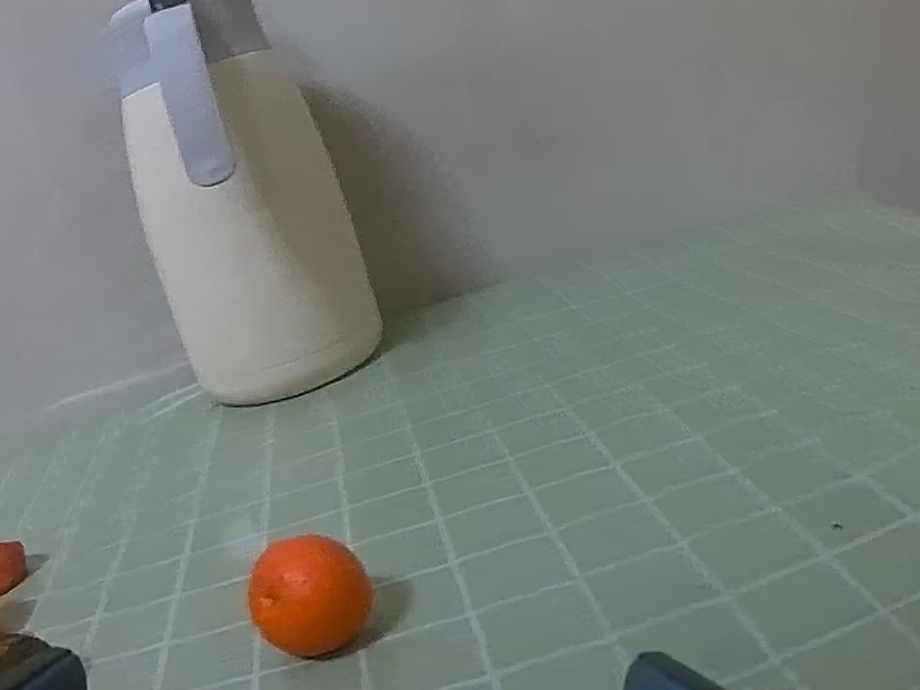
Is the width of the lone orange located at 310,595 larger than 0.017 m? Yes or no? yes
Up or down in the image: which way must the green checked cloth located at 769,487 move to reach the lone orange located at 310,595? down
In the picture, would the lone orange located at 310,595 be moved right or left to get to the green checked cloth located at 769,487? right
